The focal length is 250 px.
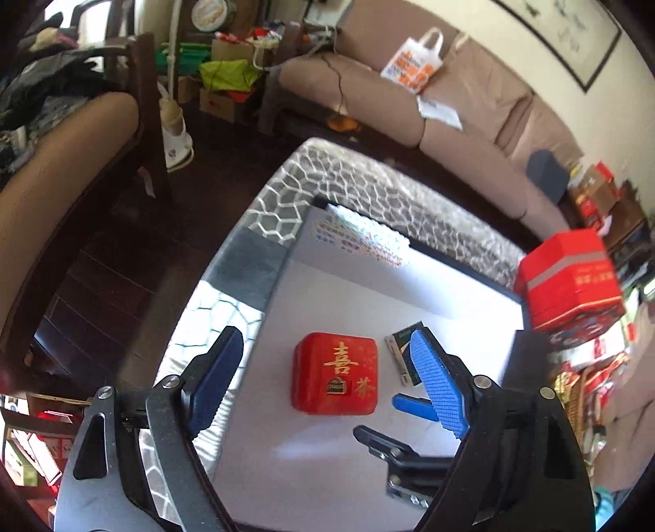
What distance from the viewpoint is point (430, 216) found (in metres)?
0.51

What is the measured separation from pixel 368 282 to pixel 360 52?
133.5 cm

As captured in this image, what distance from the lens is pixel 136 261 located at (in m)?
0.67

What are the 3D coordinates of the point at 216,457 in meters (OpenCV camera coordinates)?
(-0.118, 0.207, 0.195)

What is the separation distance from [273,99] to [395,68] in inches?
25.05

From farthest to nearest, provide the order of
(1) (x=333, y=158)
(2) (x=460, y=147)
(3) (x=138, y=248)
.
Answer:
(2) (x=460, y=147)
(3) (x=138, y=248)
(1) (x=333, y=158)

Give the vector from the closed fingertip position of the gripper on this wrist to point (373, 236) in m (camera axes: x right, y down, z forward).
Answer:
(0.054, -0.067, 0.145)

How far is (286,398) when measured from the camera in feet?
0.83

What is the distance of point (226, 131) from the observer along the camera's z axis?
1066 mm

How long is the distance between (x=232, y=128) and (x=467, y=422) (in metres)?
1.37

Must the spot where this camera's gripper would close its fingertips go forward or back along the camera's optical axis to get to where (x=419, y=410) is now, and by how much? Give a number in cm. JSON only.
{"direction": "forward", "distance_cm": 7.7}

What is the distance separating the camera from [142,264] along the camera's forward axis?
67.5cm

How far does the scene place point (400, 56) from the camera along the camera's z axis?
0.89 m

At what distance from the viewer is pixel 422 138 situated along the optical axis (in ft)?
2.96

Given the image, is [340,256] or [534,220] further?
[534,220]

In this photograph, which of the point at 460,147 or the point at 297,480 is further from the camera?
the point at 460,147

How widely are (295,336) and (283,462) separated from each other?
155mm

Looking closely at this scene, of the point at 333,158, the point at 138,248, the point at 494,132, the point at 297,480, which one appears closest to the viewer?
the point at 297,480

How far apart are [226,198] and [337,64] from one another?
78.6 cm

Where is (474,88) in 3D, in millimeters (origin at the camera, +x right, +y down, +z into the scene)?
(811, -967, 943)

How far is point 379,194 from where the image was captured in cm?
49.0

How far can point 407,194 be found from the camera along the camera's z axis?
20.51 inches

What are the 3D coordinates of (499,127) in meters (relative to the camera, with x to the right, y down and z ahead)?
(1.038, -0.824, 1.080)

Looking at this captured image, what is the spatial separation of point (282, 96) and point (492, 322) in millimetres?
1107

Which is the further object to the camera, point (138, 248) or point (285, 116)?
point (285, 116)

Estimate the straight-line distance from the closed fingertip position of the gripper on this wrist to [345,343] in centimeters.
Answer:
12.7

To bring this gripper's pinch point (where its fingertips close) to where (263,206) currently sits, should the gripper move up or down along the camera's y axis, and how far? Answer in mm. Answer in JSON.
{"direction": "up", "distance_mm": 128}
